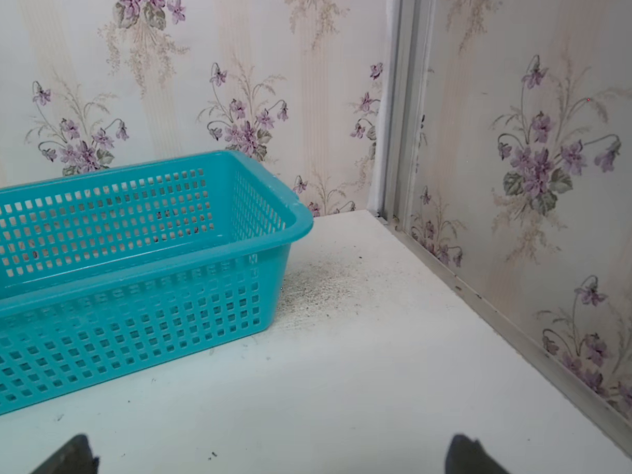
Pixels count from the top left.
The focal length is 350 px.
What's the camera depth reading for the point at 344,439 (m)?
0.231 m
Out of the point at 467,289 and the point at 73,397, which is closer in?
the point at 73,397
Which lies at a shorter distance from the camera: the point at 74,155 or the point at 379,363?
the point at 379,363
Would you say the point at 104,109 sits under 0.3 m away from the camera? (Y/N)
N
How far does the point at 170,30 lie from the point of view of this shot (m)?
0.435 m
